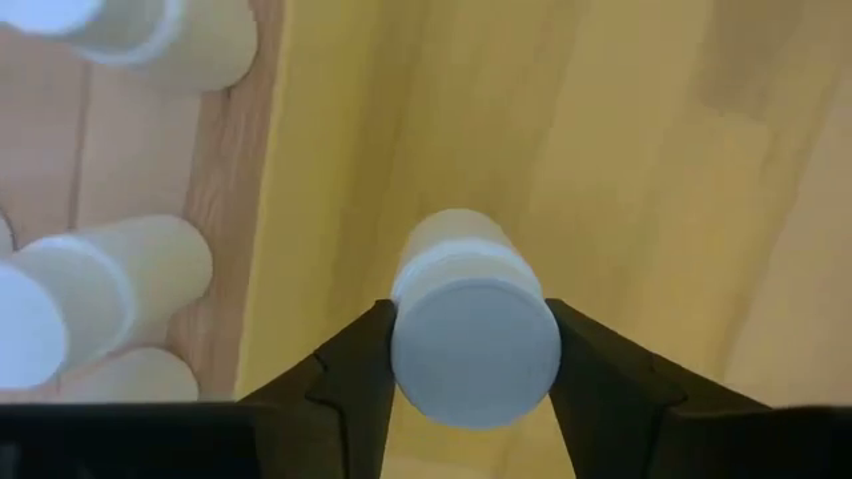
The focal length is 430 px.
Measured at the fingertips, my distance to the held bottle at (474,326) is 0.020 metres.
